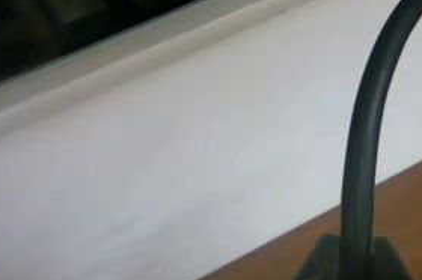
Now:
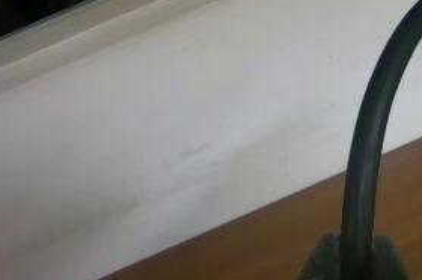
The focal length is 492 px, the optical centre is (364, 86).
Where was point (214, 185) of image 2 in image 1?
[141, 262]
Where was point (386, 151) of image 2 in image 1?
[318, 214]
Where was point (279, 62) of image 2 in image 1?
[208, 132]
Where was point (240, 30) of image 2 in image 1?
[168, 103]
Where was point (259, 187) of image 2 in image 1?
[190, 260]
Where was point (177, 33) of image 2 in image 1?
[103, 109]
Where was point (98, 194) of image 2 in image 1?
out of view
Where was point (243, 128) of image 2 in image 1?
[172, 200]
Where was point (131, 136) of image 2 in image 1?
[52, 216]
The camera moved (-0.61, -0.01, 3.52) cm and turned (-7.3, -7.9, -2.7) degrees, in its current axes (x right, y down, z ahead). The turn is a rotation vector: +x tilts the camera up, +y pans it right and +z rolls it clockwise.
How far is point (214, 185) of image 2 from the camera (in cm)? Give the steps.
Match in image 1: (141, 262)
Lens distortion: small
With the camera's turn undone = (141, 262) rotated by (7.3, 7.9, 2.7) degrees = (219, 179)
Shift in y = 179 - 185 = -6 px, too small to triangulate
Depth by eye ~ 68.2 cm
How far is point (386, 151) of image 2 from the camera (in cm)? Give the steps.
Match in image 1: (318, 214)
Lens distortion: small
With the camera's turn undone = (318, 214) rotated by (7.3, 7.9, 2.7) degrees = (382, 148)
Shift in x = 382 - 386 = -4 px, too small to triangulate
Depth by eye ~ 76.0 cm
